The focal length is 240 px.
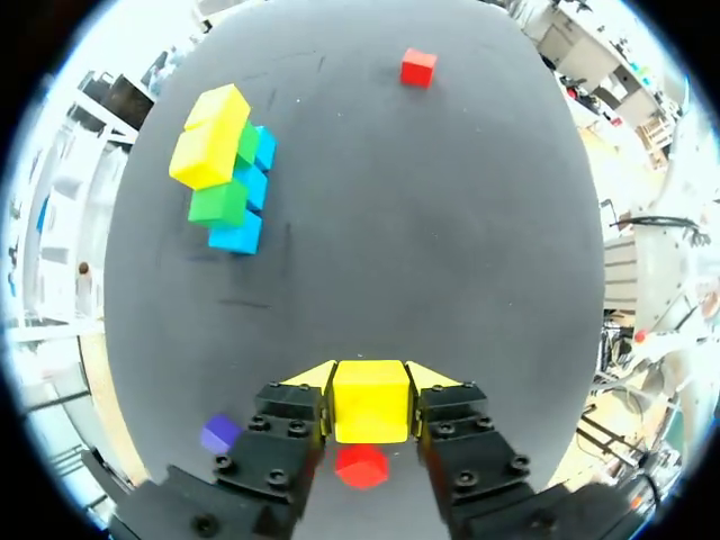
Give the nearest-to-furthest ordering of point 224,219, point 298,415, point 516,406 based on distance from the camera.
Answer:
point 298,415, point 224,219, point 516,406

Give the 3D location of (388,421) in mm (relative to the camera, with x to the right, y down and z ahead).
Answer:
(7, 60, 83)

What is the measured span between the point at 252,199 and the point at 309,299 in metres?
0.09

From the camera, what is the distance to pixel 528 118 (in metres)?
0.18

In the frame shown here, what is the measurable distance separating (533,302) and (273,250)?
0.734 feet

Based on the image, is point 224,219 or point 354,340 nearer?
point 224,219

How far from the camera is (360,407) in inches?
3.27

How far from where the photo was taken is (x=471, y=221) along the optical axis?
0.574ft

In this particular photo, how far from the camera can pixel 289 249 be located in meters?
0.18

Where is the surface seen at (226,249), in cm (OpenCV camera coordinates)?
(-10.9, -2.0, 15.5)

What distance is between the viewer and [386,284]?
0.570ft

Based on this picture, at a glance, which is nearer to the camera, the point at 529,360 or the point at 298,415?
the point at 298,415

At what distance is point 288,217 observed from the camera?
17.8cm

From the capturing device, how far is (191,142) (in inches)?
3.59

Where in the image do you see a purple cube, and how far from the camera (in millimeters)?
(222,432), 148 millimeters

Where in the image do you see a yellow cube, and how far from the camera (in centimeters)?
[370, 401], 8.3 centimeters

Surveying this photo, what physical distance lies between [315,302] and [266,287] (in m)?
0.04

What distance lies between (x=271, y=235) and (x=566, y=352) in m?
0.30

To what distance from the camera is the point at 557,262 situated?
0.562 feet
